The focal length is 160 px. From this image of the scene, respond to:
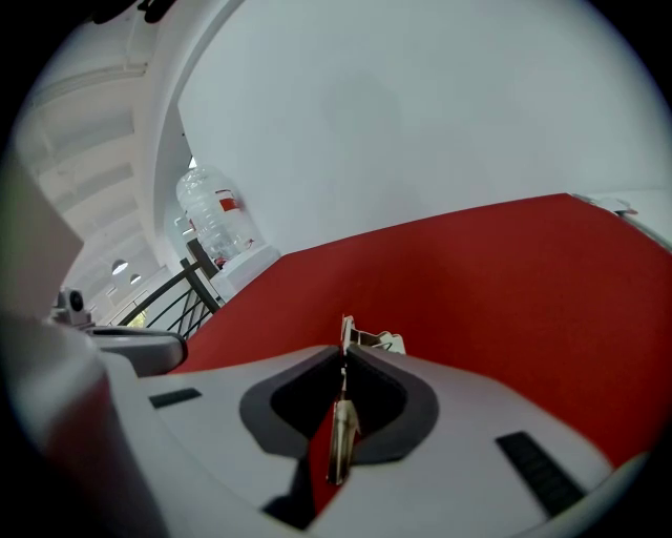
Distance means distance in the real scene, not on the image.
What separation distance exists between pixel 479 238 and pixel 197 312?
380.9 cm

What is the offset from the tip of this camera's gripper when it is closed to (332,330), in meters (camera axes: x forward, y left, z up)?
(0.110, 0.003, -0.038)

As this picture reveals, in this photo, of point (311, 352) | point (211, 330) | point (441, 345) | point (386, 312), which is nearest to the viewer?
point (311, 352)

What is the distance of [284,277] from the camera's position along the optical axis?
491mm

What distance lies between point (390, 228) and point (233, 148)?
78.2 cm

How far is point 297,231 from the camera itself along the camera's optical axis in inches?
26.06

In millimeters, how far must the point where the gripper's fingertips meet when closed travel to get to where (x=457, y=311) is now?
151

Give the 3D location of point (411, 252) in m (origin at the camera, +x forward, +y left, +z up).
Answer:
(0.308, -0.147, 0.029)

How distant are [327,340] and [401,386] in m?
0.16

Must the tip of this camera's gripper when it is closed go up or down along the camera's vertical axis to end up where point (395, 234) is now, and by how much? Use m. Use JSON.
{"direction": "up", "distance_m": 0.142}

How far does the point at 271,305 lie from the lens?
0.36 m

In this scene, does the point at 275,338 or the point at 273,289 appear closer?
the point at 275,338

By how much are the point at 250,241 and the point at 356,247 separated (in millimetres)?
593

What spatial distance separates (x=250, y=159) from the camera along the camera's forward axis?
55.4 centimetres

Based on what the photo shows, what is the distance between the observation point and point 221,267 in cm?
66.8

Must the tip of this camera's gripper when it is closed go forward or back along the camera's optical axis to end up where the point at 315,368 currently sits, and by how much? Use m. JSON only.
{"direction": "back", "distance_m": 0.031}

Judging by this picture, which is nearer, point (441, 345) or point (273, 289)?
point (441, 345)

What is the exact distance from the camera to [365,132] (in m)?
0.37

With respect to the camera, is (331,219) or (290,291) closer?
(290,291)

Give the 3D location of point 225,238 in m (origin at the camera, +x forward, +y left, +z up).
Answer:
(0.631, 0.524, 0.133)

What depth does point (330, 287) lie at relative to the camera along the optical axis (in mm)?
323

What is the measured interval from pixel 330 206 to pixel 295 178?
6.84 inches

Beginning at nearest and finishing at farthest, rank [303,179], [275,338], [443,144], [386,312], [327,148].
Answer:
1. [386,312]
2. [275,338]
3. [443,144]
4. [327,148]
5. [303,179]

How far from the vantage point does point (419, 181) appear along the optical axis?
1.283ft

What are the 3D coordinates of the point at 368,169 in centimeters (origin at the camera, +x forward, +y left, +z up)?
(43.0, -8.6, 29.3)

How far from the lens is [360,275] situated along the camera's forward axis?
31.2 centimetres

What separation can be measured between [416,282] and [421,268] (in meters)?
0.04
